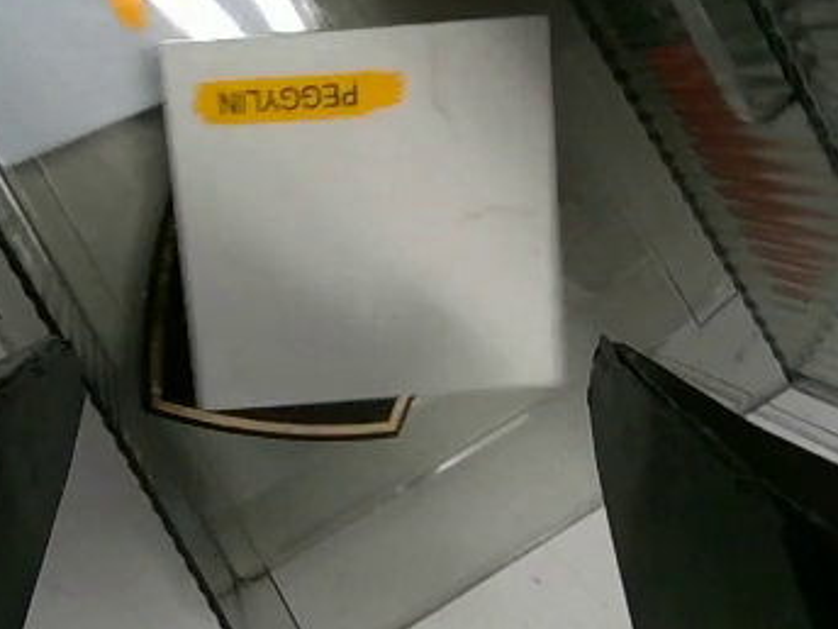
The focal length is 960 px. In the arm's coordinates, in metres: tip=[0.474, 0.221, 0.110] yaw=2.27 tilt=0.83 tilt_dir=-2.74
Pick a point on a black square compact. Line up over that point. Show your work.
Black square compact: pixel (305, 420)
Where the gripper would land: (264, 309)
Gap right in the picture: about 0.013 m
Gap up in the picture: about -0.029 m
Picture right, in the arm's axes = (cos(yaw), sin(yaw)) = (cos(2.27), sin(2.27)) = (-0.644, 0.765)
Picture up, in the arm's axes = (-sin(yaw), cos(yaw)) = (-0.765, -0.644)
Move = gap right * picture right + gap up * picture up = 0.013 * (-0.644, 0.765) + (-0.029) * (-0.765, -0.644) = (0.014, 0.029) m
Goal = tip + move = (0.474, 0.221) + (0.014, 0.029) = (0.488, 0.250) m
Distance to move = sqrt(0.014^2 + 0.029^2) = 0.032 m
Lined up already (within 0.02 m)? 0.032 >= 0.02, so no
